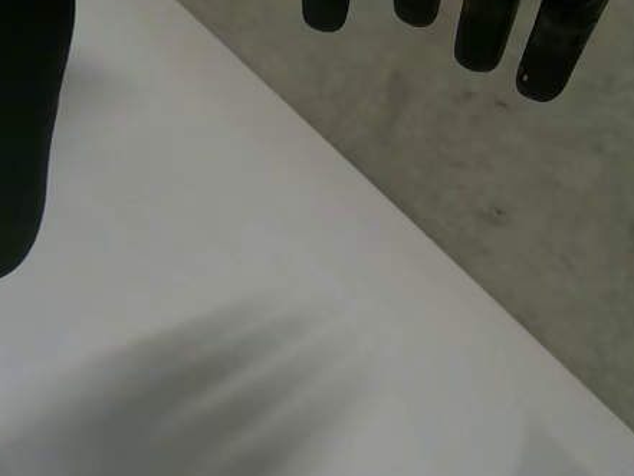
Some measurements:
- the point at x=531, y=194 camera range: 0.62 meters
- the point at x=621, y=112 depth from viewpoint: 0.57 meters
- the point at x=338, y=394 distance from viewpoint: 0.34 meters
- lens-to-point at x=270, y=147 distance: 0.58 meters
